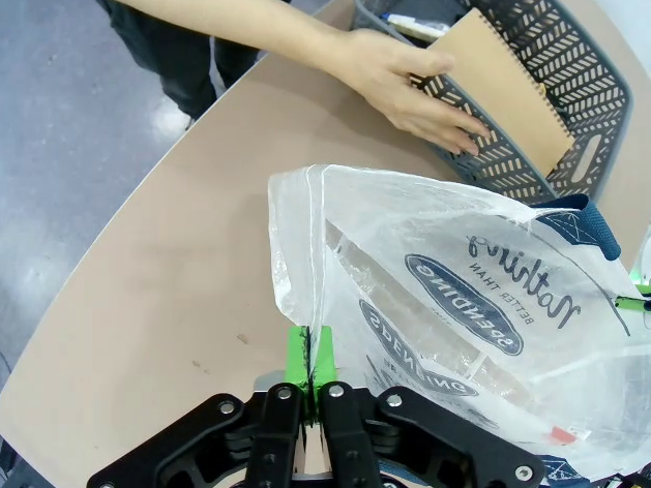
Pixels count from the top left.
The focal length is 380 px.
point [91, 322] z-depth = 35.5 cm
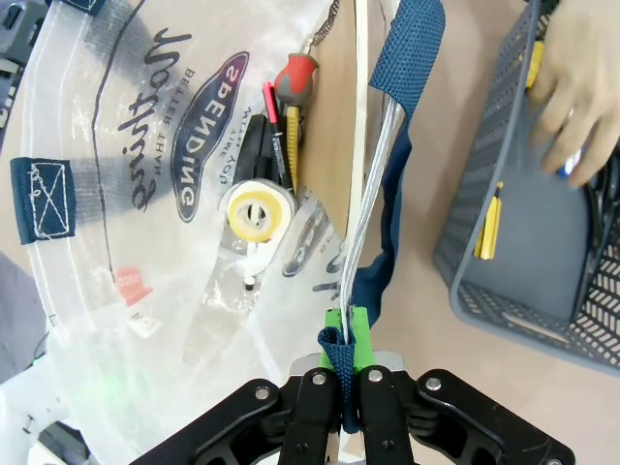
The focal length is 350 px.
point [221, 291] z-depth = 33.6 cm
